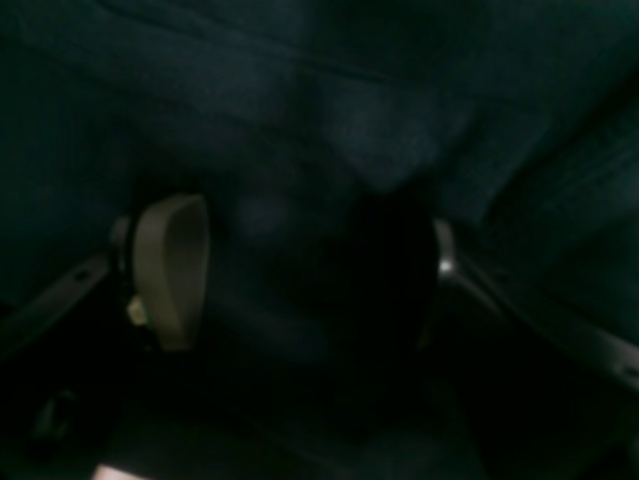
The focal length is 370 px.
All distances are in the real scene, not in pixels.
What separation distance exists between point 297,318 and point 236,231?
1.24 inches

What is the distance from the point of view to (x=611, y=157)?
8.9 cm

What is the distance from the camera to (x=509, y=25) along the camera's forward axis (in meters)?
0.090

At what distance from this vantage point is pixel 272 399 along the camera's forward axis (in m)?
0.113

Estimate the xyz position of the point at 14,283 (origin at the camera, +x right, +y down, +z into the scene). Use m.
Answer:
(-0.103, 0.015, 0.114)

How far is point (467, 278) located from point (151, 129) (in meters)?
0.091

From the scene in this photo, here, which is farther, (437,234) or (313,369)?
(313,369)

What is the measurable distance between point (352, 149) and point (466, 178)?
0.030 m

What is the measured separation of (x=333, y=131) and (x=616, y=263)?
7.9 centimetres

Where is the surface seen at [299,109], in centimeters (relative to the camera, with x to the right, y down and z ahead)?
(-0.6, -3.4, 9.6)

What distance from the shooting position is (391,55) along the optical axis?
0.093m

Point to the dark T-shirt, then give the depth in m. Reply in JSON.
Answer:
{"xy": [265, 100], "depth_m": 0.096}

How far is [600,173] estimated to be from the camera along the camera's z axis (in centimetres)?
8.9

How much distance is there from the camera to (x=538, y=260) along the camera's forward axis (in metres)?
0.097

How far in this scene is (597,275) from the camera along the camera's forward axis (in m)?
0.099

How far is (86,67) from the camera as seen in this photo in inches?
3.94
